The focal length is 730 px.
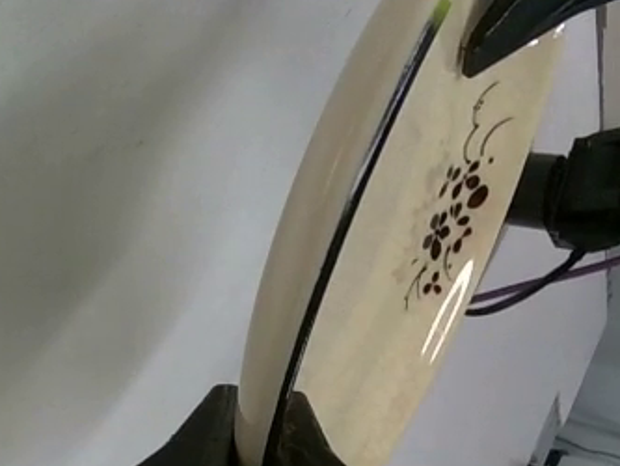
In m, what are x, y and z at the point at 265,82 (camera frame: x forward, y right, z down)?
(0.388, -0.023, -0.076)

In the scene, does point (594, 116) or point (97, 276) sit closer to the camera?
point (97, 276)

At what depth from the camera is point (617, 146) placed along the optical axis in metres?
0.548

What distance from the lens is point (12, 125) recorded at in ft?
0.890

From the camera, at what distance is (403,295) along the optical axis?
201 mm

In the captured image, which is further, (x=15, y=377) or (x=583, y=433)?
(x=583, y=433)

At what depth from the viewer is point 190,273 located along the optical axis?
0.361 m

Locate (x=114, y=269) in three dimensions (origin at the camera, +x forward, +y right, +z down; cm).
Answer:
(32.0, -8.6, 1.6)

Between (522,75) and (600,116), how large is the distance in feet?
2.460

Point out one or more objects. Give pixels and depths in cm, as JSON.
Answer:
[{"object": "plate", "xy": [449, 222], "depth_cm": 21.0}]

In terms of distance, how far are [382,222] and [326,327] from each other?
3.0 centimetres

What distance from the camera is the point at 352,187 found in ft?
0.342

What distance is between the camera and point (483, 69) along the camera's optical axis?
0.178 m

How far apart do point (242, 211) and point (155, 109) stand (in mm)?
80

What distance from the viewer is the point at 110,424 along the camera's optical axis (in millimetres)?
328

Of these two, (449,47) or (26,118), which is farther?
(26,118)

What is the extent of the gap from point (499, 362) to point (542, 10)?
63.0cm

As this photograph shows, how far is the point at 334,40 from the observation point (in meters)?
0.435
